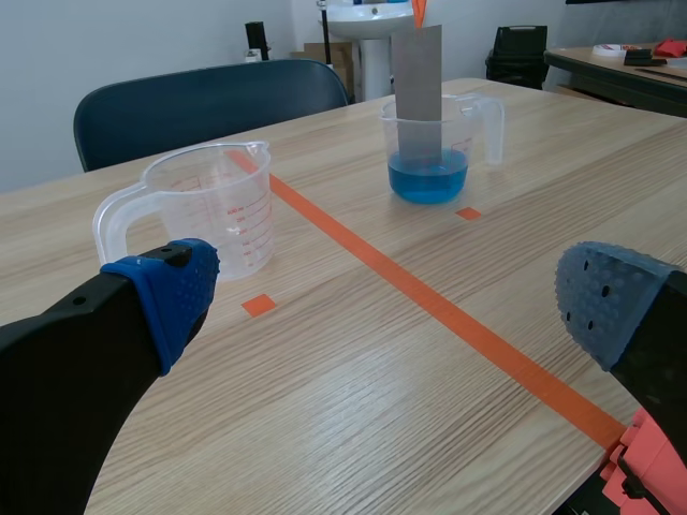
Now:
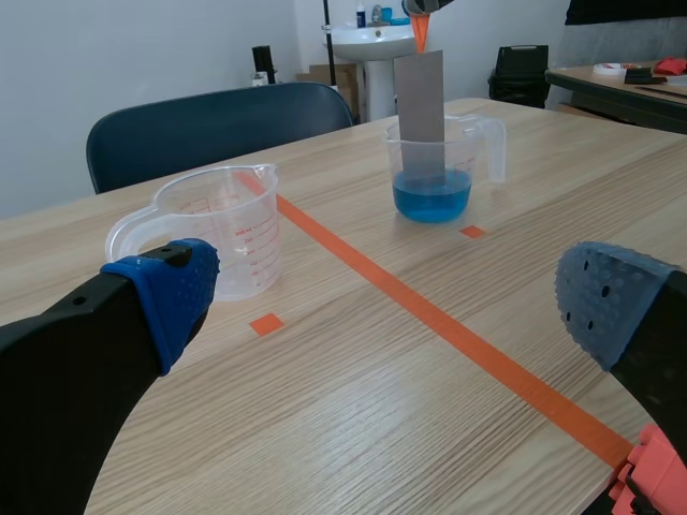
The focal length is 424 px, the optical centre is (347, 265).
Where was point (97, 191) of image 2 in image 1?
[85, 169]
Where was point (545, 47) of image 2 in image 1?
[544, 28]
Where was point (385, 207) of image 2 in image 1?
[380, 188]
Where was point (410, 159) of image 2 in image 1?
[406, 139]
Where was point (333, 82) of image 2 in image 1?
[328, 60]
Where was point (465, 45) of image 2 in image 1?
[463, 24]
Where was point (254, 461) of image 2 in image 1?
[246, 442]
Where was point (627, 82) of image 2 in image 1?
[627, 63]
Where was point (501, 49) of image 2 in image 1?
[500, 30]
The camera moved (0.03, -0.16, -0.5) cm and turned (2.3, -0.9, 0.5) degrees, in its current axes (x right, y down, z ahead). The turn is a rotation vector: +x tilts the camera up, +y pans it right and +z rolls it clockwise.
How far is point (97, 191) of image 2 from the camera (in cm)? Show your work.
In image 1: (85, 169)
Lens distortion: small
Corrected for the turn = (85, 169) rotated by (-2.3, 0.9, -0.5) degrees = (95, 190)
Parallax in x = 95 − 97 = -2 px, too small to triangulate
Estimated depth ≈ 62.1 cm
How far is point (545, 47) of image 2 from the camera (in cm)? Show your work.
In image 1: (544, 28)
Lens distortion: small
Corrected for the turn = (544, 28) rotated by (-2.3, 0.9, -0.5) degrees = (546, 47)
Parallax in x = 546 − 545 = 1 px, too small to triangulate
Estimated depth ≈ 228.1 cm
